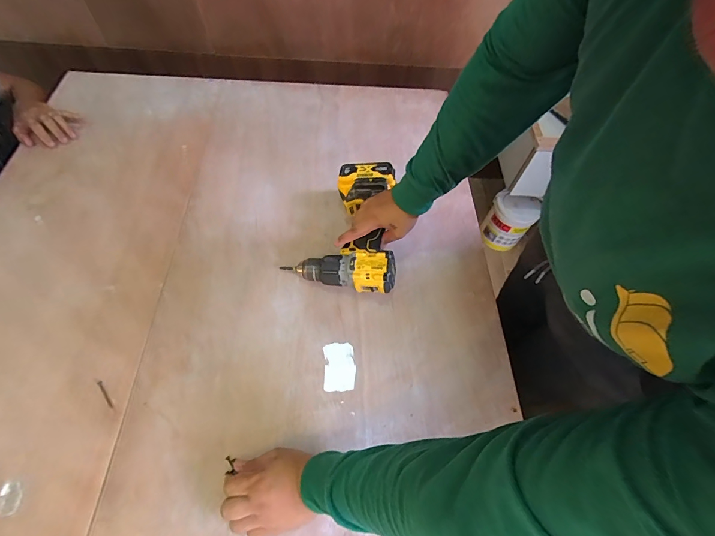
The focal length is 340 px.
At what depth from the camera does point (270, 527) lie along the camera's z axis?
416mm

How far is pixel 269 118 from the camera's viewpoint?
839 millimetres

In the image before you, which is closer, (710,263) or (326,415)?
(710,263)

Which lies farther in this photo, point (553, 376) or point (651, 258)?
point (553, 376)

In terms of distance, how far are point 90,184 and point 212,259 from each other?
0.336 m

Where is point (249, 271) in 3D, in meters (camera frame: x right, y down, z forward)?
(-0.202, 0.006, 0.636)

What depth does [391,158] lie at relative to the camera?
79.6 centimetres

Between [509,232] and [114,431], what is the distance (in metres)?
1.283

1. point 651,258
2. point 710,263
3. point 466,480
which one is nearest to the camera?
point 710,263

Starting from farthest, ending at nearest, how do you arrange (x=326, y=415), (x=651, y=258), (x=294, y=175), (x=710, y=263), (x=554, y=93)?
(x=294, y=175)
(x=326, y=415)
(x=554, y=93)
(x=651, y=258)
(x=710, y=263)

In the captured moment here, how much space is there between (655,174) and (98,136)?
986mm

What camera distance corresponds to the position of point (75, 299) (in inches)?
23.15

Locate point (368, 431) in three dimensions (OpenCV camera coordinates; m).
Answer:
(0.016, 0.243, 0.506)

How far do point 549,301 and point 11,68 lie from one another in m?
1.753

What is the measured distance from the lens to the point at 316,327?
1.919 feet

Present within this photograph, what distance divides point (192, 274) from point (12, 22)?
1.261 meters

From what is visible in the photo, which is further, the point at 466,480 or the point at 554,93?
the point at 554,93

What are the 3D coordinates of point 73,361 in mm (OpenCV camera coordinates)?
(-444, 147, 535)

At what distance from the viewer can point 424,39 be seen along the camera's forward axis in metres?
1.056

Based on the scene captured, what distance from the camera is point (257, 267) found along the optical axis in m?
0.639

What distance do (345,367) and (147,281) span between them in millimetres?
388

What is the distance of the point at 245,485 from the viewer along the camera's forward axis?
41.9cm

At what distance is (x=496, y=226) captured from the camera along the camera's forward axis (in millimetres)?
1297
